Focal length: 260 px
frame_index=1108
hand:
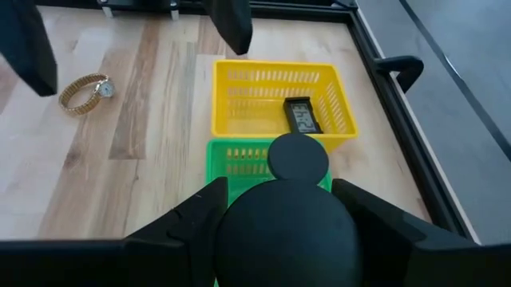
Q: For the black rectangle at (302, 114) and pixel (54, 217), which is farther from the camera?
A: I think the black rectangle at (302, 114).
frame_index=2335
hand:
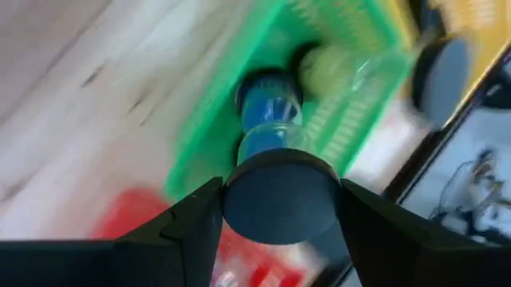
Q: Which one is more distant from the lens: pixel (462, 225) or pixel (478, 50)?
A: Pixel (462, 225) is the farther one.
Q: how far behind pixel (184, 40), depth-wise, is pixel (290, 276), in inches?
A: Approximately 1.9 inches.
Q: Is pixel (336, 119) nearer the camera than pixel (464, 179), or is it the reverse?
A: Going with pixel (336, 119).
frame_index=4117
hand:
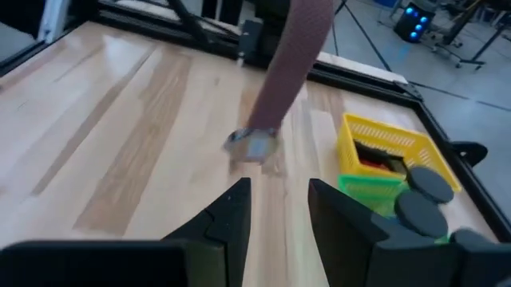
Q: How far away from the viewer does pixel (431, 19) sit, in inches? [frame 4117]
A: It's about 156.2 inches away.
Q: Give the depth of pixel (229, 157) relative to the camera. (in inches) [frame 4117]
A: Maybe 13.8 inches.
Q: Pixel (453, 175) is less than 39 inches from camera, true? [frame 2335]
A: no
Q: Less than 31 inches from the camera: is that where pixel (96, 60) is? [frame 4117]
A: yes
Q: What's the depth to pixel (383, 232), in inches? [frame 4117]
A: It's 2.4 inches away.
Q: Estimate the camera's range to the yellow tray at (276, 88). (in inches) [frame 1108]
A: Estimated at 13.5 inches.
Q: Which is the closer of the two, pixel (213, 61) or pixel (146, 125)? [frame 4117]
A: Looks like pixel (146, 125).
